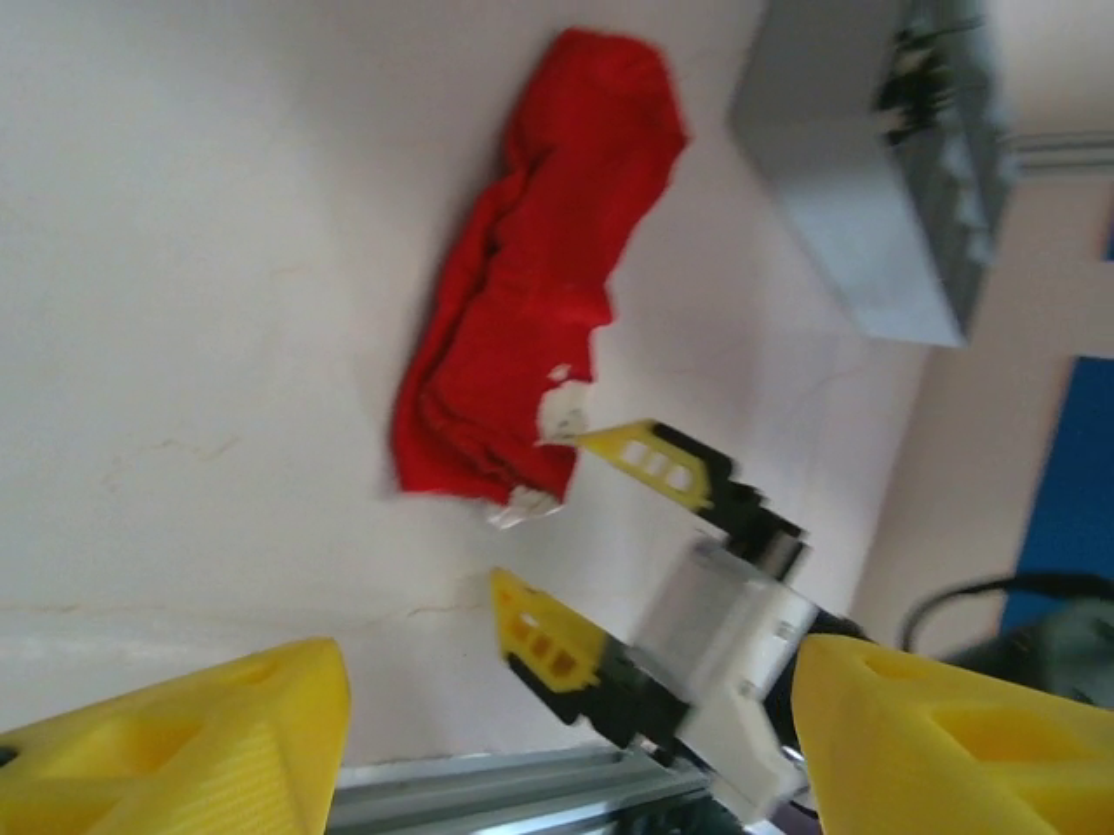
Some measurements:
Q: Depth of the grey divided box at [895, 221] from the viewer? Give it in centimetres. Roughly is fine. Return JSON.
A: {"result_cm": 40}
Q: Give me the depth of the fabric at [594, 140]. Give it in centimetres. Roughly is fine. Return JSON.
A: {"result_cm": 28}
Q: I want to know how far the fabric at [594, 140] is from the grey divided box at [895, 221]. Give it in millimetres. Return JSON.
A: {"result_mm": 222}
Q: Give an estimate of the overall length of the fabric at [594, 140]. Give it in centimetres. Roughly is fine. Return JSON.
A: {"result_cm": 20}
